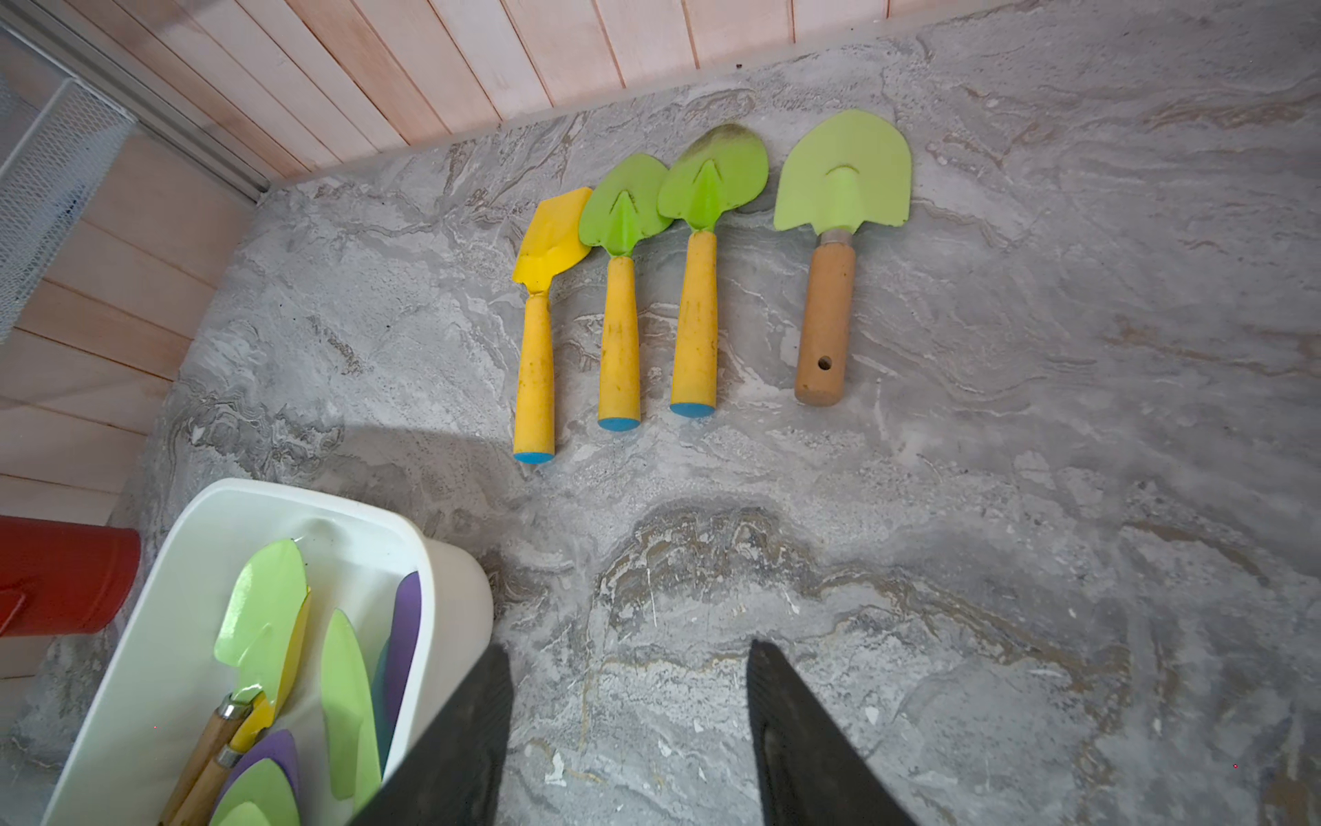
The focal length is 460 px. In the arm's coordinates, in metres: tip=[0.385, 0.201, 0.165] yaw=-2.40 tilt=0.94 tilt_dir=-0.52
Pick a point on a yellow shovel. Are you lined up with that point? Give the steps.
Yellow shovel: pixel (552, 248)
Going straight down, the gripper lands at: (758, 646)
Gap right in the image ≈ -0.109 m
Gap up in the image ≈ 0.227 m
Image right, in the arm's axes = (cos(yaw), sin(yaw)) = (cos(-2.40), sin(-2.40)) = (-0.737, -0.675)
Image up, in the arm's axes = (-sin(yaw), cos(yaw)) = (0.675, -0.737)
Move = gap right × image right + gap up × image up = -0.109 × (-0.737, -0.675) + 0.227 × (0.675, -0.737) = (0.234, -0.094) m
New position = tip + move = (0.385, 0.201) + (0.234, -0.094) = (0.619, 0.107) m
Length of the move = √(0.234² + (-0.094)²) = 0.252 m
Lined up (within 0.02 m)? 0.252 ≥ 0.02, so no
